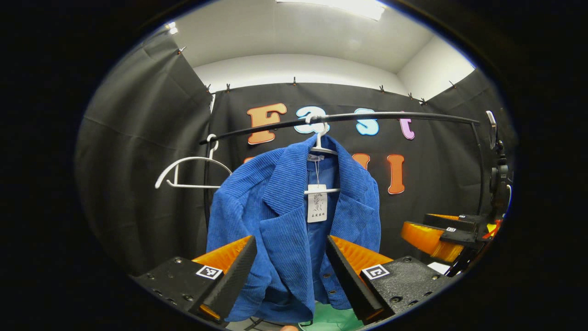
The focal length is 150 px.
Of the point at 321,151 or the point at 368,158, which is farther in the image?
the point at 368,158

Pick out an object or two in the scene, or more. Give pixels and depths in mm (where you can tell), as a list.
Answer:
- empty white hanger (191, 167)
- paper tag (317, 203): 306 mm
- black rail (390, 115): 261 mm
- blue corduroy jacket (285, 221): 214 mm
- green hamper (333, 319)

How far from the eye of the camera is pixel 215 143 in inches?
17.21

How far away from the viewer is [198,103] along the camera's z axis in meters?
0.770

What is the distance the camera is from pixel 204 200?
0.375 m

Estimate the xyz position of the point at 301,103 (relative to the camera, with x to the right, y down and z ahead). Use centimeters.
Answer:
(5.4, -51.7, 94.3)

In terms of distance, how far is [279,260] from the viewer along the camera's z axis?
190mm

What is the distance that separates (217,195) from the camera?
0.194m

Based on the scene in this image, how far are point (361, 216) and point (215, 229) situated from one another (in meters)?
0.276

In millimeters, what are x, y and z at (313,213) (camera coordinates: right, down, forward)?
(44, 111, 299)

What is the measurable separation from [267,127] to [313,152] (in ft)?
0.469

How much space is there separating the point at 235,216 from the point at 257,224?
0.193 ft

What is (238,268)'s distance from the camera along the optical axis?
0.081 metres

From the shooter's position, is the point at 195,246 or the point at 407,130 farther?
the point at 407,130

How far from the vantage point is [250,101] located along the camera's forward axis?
96.7cm

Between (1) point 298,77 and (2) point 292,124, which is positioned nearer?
(2) point 292,124

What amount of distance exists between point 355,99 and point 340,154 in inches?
37.13

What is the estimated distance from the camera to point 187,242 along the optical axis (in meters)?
0.513
